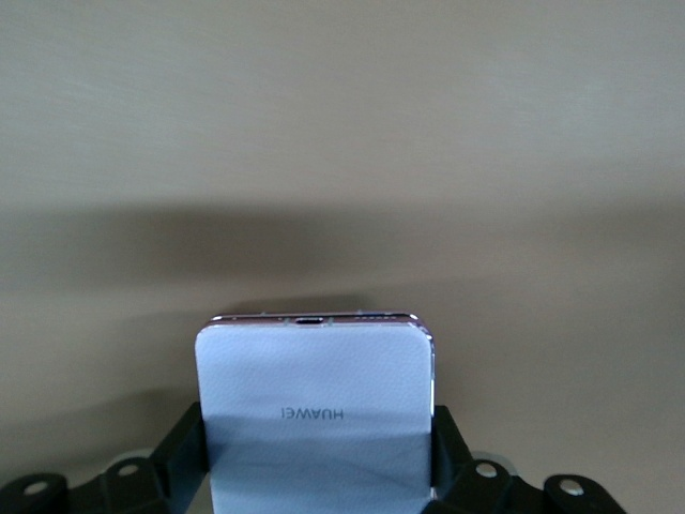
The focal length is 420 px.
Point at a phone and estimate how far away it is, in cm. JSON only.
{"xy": [317, 401], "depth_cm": 13.4}
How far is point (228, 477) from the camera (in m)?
0.139
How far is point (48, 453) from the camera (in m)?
0.151
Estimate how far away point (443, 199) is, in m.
0.185
